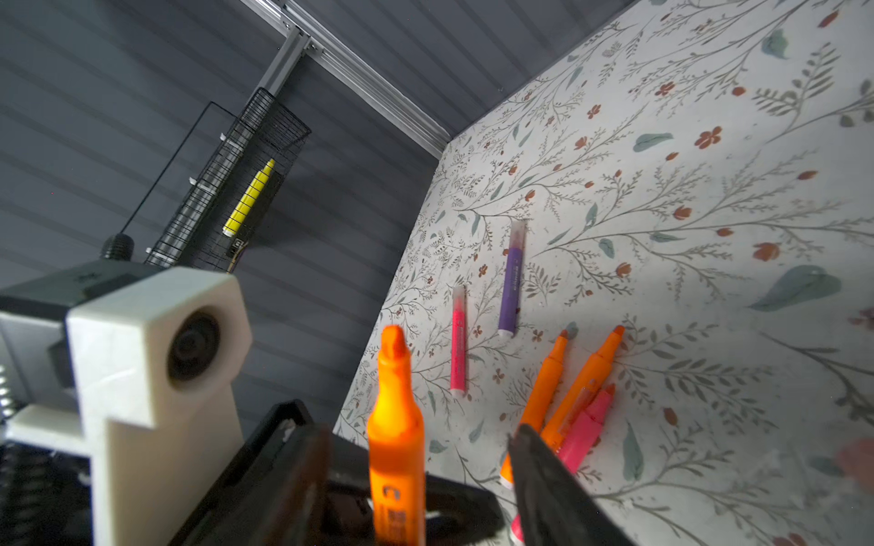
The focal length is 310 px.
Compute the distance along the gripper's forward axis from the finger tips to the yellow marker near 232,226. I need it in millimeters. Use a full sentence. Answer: To be level with the yellow marker near 232,226, the gripper must still advance 344 millimeters.
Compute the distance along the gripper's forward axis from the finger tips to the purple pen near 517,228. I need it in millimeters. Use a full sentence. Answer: To be level with the purple pen near 517,228, the gripper must still advance 280 millimeters.
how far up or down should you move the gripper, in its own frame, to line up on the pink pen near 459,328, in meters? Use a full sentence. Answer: For the arm to point straight at the pink pen near 459,328, its up/down shift in the gripper frame is 0.137 meters down.
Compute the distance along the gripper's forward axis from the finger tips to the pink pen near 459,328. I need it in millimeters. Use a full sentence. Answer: To be level with the pink pen near 459,328, the gripper must still advance 236 millimeters.
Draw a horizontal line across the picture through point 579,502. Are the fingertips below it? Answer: No.
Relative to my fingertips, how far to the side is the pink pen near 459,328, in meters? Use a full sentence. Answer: The horizontal offset in the image from the tool tip to the pink pen near 459,328 is 0.040 meters right.
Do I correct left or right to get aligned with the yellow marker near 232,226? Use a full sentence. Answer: With respect to the fingers, the yellow marker near 232,226 is located on the left.
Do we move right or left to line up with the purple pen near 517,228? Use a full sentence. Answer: To center on the purple pen near 517,228, the arm must translate right.
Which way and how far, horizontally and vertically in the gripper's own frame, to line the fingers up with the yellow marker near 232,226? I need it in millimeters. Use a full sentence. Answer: In the gripper's frame, pointing the fingers straight at the yellow marker near 232,226 calls for a shift of 272 millimeters left and 55 millimeters down.
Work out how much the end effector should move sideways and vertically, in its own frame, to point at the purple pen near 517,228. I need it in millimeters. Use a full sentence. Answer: The sideways and vertical offset from the gripper's axis to the purple pen near 517,228 is 107 millimeters right and 33 millimeters down.
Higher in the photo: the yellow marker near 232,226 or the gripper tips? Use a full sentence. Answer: In the photo, the yellow marker near 232,226 appears higher than the gripper tips.
